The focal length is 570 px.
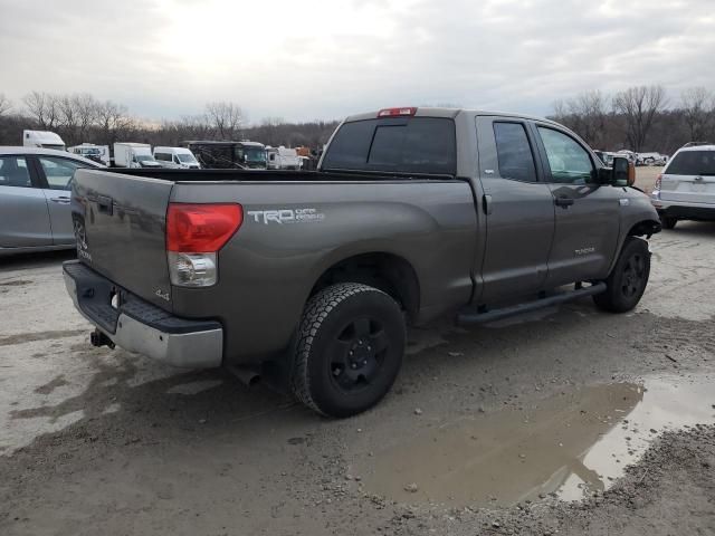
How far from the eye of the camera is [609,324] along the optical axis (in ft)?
18.6

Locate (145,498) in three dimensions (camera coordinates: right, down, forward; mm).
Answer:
(-1050, 1144, 2805)

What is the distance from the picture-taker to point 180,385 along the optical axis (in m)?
4.07

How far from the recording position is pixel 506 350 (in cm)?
493

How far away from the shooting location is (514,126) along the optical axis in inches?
184

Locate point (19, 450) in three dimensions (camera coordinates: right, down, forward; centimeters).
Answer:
(-191, 103, 319)

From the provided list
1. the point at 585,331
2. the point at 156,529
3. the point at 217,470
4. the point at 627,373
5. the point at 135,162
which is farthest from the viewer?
the point at 135,162

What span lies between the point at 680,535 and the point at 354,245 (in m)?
2.18

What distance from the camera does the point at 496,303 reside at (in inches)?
183

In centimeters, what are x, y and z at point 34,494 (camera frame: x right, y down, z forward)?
(-161, 112, 281)

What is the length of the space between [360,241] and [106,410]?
1995 millimetres

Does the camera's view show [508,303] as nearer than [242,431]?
No

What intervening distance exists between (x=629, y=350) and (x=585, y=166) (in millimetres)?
1723

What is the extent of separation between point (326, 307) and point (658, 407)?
2.43m

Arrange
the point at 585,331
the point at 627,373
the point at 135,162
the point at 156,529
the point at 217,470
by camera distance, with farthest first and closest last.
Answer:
the point at 135,162, the point at 585,331, the point at 627,373, the point at 217,470, the point at 156,529

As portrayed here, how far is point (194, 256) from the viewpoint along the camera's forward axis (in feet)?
9.28

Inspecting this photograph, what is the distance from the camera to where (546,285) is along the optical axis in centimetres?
487

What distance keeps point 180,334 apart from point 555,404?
2.57 m

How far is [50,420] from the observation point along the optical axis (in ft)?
11.6

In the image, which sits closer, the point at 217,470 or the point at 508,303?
the point at 217,470

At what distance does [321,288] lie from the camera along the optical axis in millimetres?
3646

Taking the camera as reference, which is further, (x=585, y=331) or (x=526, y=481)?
(x=585, y=331)

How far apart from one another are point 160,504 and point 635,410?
3.05 meters
